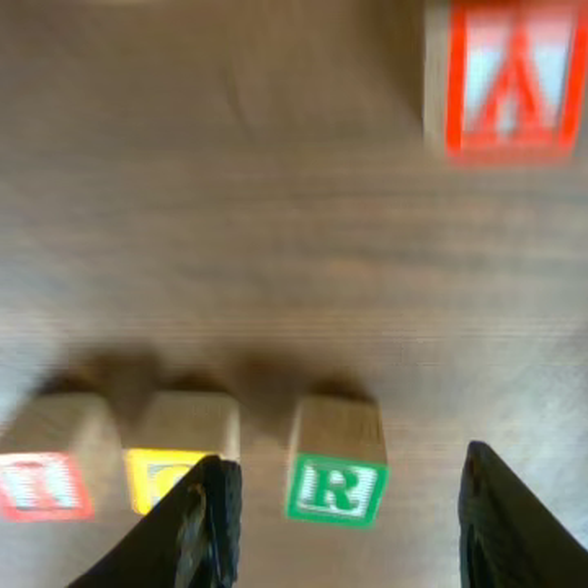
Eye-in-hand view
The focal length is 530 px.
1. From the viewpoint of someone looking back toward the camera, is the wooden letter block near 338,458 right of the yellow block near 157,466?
No
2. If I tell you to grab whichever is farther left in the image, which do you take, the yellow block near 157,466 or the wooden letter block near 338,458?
The yellow block
